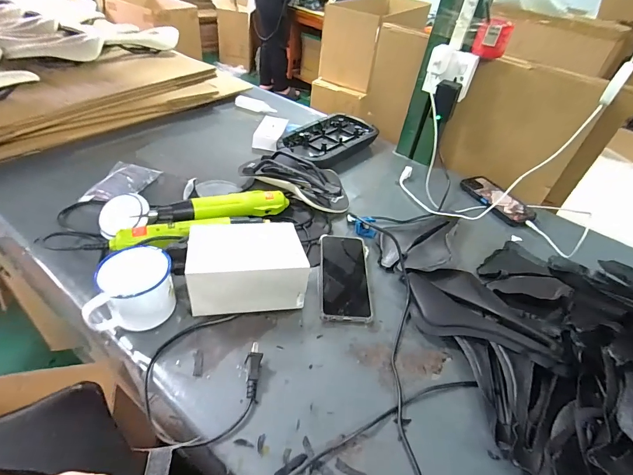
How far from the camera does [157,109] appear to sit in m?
0.899

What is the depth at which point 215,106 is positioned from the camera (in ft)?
3.322

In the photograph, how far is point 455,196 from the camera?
83.0 centimetres

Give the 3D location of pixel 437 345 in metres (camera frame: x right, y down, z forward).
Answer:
(0.176, 0.156, 0.508)

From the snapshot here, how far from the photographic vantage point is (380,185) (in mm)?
974

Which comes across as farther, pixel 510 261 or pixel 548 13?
pixel 548 13

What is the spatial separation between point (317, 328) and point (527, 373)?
0.278m

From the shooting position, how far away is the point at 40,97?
787 mm

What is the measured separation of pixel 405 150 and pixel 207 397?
2.472 feet

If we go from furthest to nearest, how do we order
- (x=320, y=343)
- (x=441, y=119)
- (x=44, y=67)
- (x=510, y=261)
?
1. (x=44, y=67)
2. (x=441, y=119)
3. (x=510, y=261)
4. (x=320, y=343)

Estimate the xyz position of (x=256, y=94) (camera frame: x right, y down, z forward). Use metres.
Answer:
(-0.187, -0.448, 1.102)

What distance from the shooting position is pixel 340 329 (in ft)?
1.667

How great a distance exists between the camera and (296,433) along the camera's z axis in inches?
15.61

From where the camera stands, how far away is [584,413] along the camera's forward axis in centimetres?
38.6

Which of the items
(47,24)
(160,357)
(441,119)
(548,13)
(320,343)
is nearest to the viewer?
(160,357)

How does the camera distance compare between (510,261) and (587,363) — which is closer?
(587,363)

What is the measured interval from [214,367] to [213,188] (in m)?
0.364

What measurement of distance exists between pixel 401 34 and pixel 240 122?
48.8 cm

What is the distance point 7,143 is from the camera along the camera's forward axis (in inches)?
27.83

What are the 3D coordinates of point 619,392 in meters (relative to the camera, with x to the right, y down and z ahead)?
(0.329, 0.168, 0.380)

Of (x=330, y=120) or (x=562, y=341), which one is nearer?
(x=562, y=341)

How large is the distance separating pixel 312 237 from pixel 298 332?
198 mm

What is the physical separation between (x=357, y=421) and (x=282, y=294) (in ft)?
0.624
